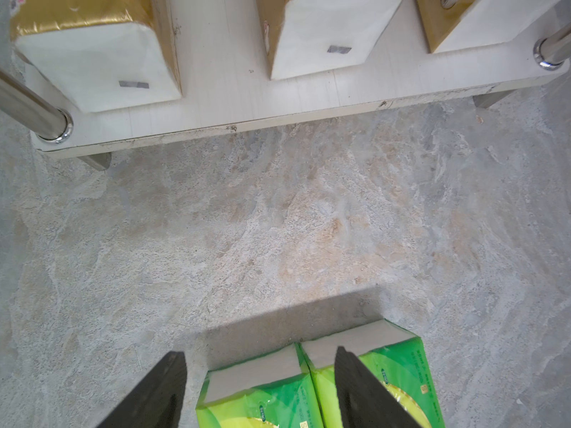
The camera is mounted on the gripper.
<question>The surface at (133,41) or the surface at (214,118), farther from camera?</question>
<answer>the surface at (214,118)</answer>
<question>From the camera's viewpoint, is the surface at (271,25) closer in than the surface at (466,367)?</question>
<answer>yes</answer>
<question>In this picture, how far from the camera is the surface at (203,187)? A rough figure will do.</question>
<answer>26 cm</answer>
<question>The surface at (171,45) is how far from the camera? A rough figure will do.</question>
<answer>18 cm</answer>
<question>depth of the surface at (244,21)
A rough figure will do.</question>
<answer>21 cm</answer>
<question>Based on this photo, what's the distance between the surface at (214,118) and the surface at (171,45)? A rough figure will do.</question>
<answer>6 cm</answer>
